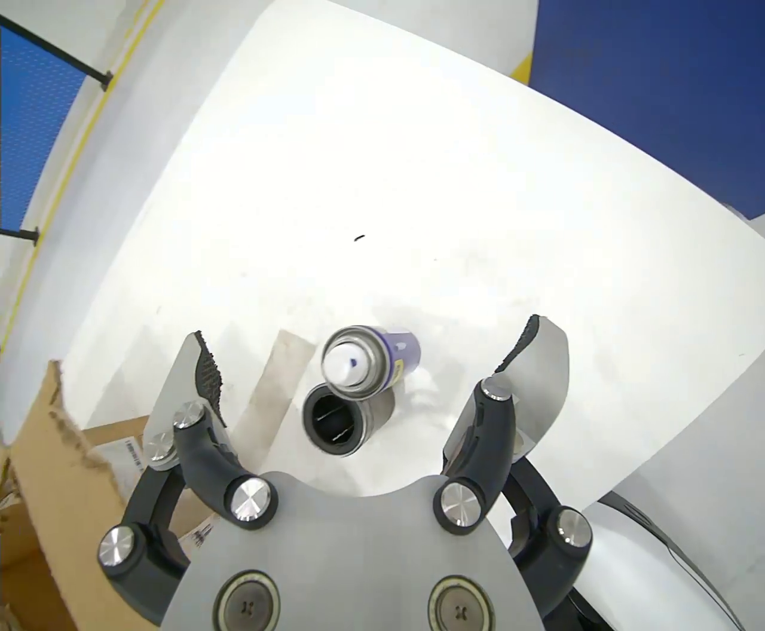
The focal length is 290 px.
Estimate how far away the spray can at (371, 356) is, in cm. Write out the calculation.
Physical size ≈ 4.0 cm
Opposite edges: (371, 326), (371, 397)
Size in pixels = 397 − 326 = 71 px
Distance from the camera = focal length × physical size ÷ size in pixels = 290 × 4.0 ÷ 71 = 16.3 cm
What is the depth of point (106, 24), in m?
1.643
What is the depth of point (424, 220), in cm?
24.5
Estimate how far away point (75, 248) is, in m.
1.776
